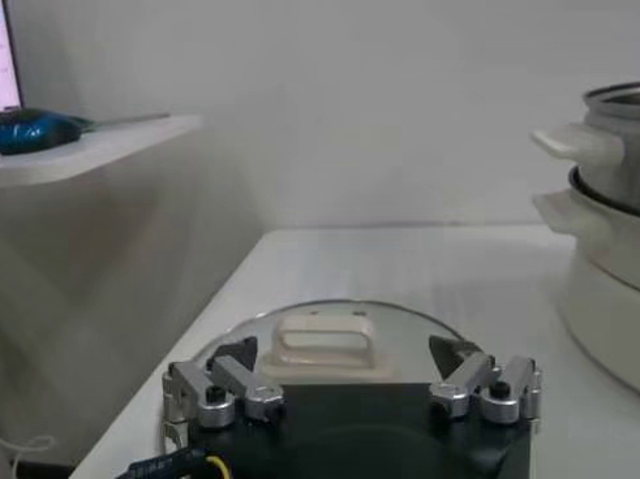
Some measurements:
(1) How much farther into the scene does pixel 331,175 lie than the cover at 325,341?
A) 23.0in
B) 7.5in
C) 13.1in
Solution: C
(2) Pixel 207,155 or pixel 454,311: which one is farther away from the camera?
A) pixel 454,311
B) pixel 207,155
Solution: B
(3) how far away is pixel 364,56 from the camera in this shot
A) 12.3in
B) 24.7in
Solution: B
